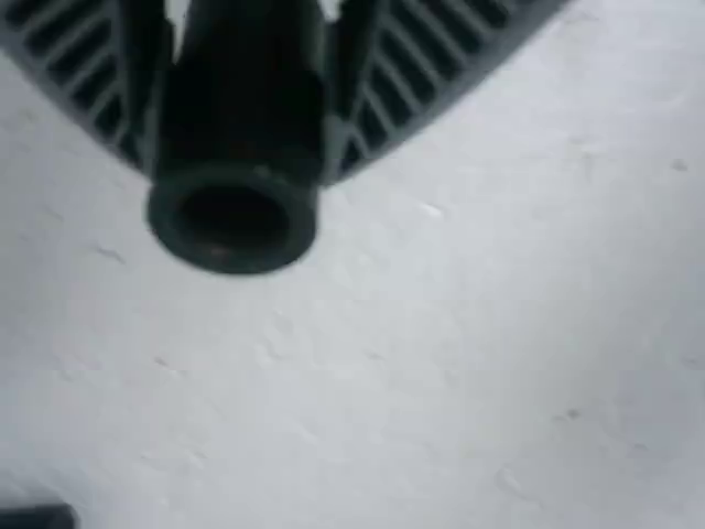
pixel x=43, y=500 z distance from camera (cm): 23.2
